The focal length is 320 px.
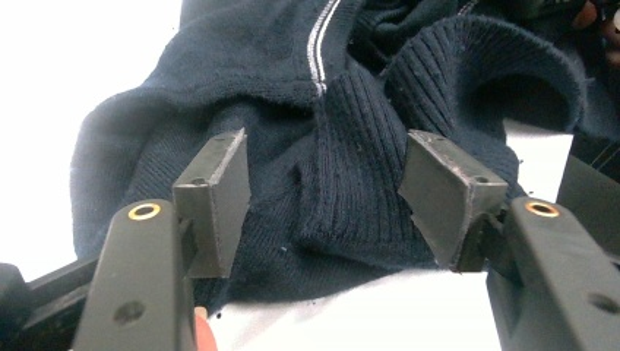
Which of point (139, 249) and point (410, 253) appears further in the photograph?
point (410, 253)

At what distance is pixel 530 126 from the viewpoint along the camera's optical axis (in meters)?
0.226

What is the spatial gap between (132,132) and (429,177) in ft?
0.446

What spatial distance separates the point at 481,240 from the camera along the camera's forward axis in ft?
0.261

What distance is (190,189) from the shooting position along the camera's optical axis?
75 mm

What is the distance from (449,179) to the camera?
0.086 metres

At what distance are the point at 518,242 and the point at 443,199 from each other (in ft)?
0.079

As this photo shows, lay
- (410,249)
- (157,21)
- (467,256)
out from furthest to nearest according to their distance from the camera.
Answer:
(157,21) > (410,249) > (467,256)

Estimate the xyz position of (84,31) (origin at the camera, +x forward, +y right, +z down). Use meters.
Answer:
(0.209, -0.150, -0.096)

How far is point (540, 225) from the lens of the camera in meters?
0.067

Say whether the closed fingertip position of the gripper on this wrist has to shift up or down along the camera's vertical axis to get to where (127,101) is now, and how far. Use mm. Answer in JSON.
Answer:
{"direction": "up", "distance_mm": 30}

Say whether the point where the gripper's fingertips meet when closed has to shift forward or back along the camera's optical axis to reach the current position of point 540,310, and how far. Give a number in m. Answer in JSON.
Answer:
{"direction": "back", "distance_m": 0.052}

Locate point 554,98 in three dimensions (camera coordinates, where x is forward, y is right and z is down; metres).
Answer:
(0.217, 0.168, -0.053)

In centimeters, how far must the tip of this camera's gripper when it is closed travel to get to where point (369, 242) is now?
5.4

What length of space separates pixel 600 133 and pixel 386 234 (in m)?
0.209

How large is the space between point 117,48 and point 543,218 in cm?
24.2

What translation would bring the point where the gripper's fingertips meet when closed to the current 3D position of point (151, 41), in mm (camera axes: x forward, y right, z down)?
(108, -114, -87)

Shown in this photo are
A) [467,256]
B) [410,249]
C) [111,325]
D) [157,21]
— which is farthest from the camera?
[157,21]

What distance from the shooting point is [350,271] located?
15.2cm

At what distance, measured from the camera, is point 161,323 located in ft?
0.158

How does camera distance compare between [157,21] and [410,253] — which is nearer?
[410,253]

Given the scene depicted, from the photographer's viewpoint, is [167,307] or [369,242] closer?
[167,307]

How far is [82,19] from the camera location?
21.5cm

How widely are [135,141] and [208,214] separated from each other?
0.326 feet

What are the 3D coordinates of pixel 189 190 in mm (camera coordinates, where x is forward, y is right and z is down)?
(75, -29, 4)

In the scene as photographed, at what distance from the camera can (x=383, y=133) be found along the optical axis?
148mm

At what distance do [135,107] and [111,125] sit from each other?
0.013 meters
